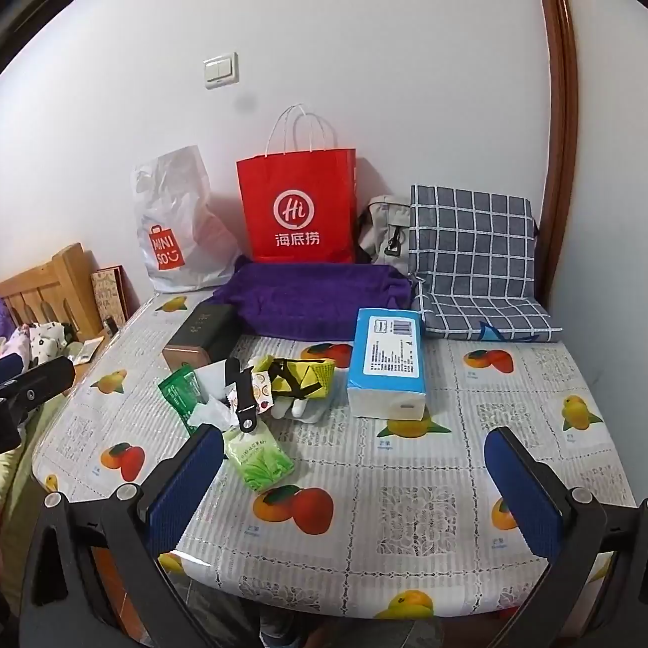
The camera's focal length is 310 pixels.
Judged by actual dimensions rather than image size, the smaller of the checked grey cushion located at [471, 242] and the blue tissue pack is the blue tissue pack.
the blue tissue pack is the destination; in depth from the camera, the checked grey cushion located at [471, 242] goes closer
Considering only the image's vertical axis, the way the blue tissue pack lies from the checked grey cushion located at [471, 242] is down.
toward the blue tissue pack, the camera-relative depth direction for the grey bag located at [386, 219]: closer
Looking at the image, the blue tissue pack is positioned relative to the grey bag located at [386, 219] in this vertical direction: down.
